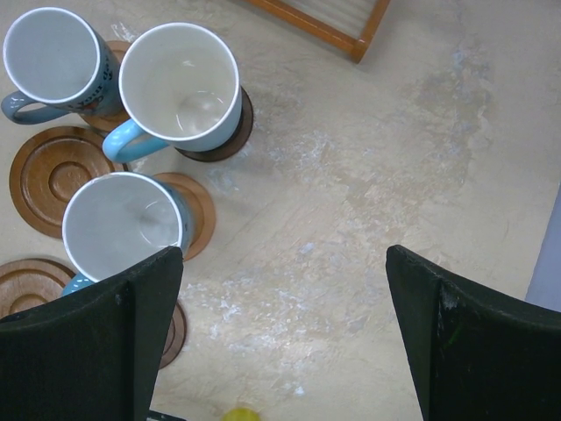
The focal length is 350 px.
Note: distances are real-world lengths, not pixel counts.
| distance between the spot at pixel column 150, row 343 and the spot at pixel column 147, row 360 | 5 millimetres |
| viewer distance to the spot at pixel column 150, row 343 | 114 millimetres |
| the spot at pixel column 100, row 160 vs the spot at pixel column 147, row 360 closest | the spot at pixel column 147, row 360 |
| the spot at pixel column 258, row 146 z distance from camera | 351 millimetres |
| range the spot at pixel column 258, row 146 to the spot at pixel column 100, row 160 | 154 millimetres |
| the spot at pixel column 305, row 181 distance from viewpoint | 355 millimetres |
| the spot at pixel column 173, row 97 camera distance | 315 millimetres |
